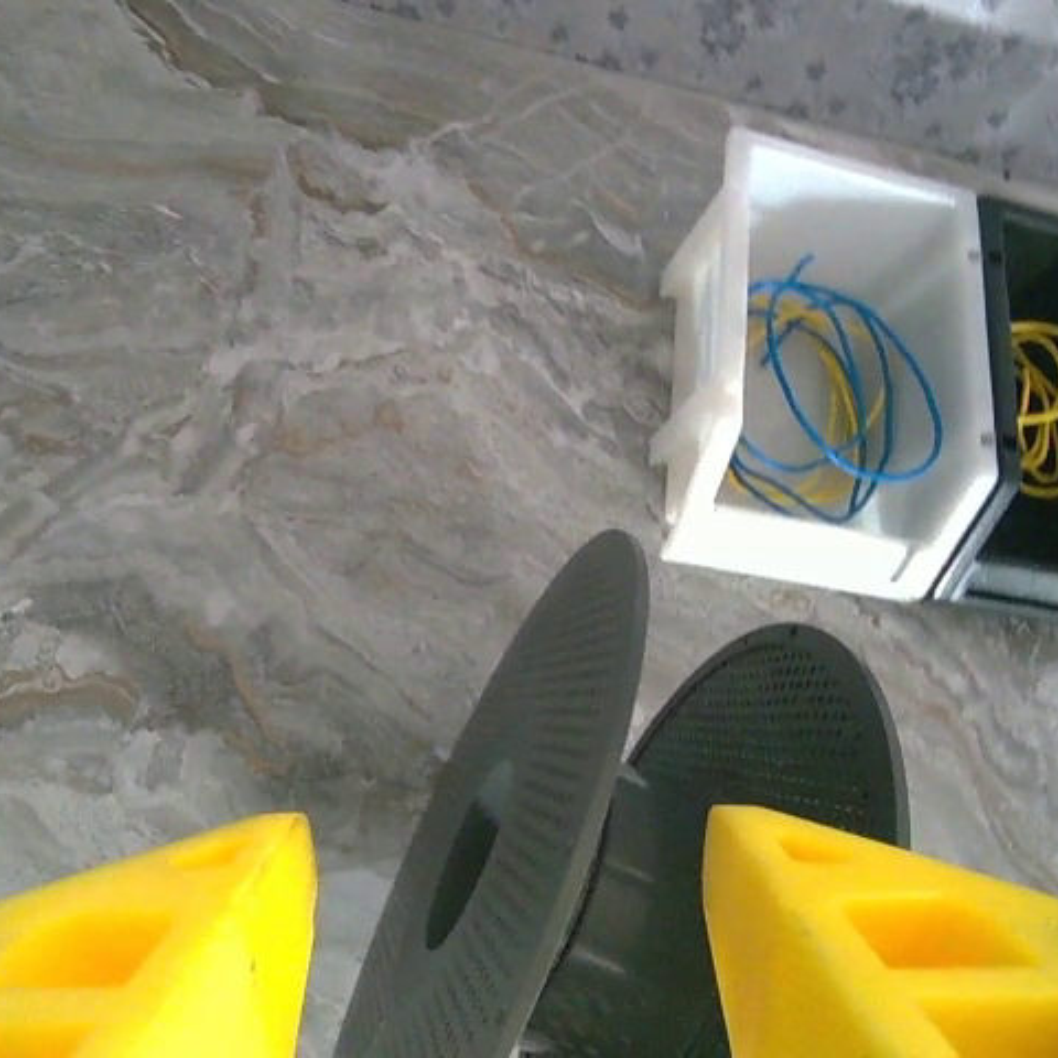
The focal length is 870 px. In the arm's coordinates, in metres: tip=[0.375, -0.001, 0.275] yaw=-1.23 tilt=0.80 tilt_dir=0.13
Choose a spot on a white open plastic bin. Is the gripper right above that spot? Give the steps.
White open plastic bin: at (702, 333)
Going straight down, the gripper lands at: (364, 833)
Offset right in the image ≈ 0.134 m
Offset up in the image ≈ 0.208 m
Image right, in the arm's axes = (cos(yaw), sin(yaw)) = (cos(-1.23), sin(-1.23)) = (0.334, -0.942)
Image up, in the arm's axes = (-sin(yaw), cos(yaw)) = (0.942, 0.334)
Move = offset right · image right + offset up · image up = 0.134 · (0.334, -0.942) + 0.208 · (0.942, 0.334) = (0.241, -0.057) m
Target = tip + move = (0.375, -0.001) + (0.241, -0.057) = (0.616, -0.058) m
Length of the move = √(0.241² + (-0.057)²) = 0.248 m
Lined up (within 0.02 m)? 0.248 ≥ 0.02, so no
